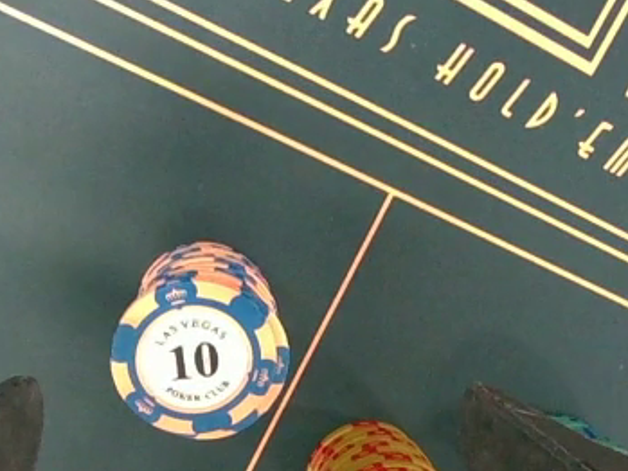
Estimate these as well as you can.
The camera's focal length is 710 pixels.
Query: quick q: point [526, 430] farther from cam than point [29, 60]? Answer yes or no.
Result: no
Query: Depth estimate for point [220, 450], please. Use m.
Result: 0.229
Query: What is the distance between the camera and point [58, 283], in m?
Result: 0.208
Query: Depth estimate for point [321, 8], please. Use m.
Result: 0.204
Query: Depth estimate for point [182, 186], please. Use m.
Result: 0.208
